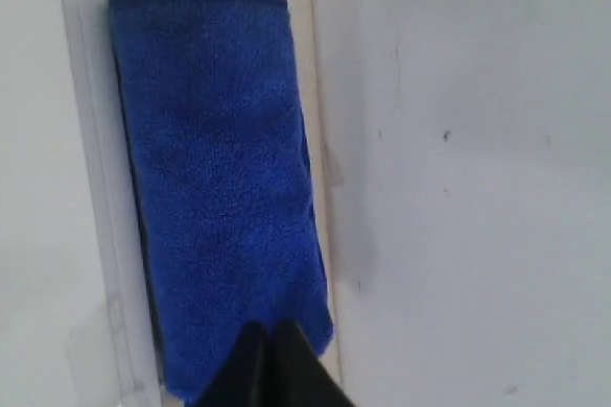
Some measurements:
Query: how much distance between gripper fingers and the blue cloth at <206, 58>
In millimetres, please. Just the number.
Result: 100
